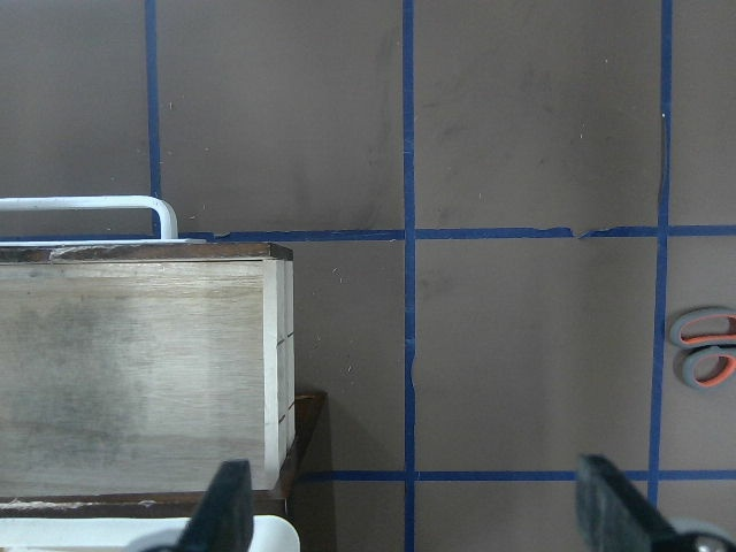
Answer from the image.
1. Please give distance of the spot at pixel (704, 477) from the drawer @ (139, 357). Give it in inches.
20.9 inches.
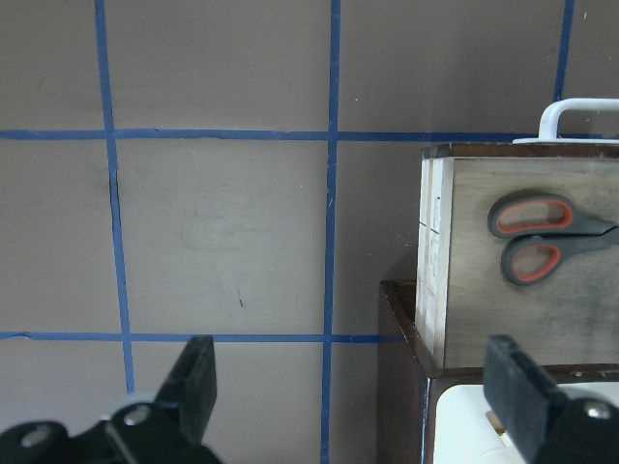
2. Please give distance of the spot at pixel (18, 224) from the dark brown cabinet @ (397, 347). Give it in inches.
16.8 inches.
